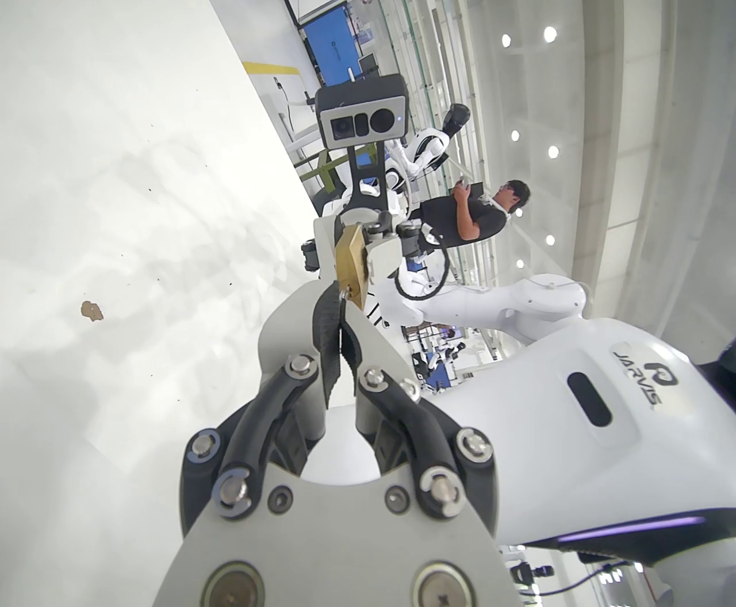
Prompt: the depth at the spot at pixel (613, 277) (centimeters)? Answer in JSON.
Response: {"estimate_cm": 437.9}

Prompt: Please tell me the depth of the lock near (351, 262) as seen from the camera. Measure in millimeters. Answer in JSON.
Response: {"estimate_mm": 136}

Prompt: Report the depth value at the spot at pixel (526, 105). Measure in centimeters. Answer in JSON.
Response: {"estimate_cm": 423.6}

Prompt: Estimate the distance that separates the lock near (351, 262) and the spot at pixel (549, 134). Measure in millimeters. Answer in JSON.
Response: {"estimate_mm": 5767}

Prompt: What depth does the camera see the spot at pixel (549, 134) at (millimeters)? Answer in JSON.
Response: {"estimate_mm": 4117}

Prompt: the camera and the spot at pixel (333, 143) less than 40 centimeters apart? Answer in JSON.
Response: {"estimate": true}

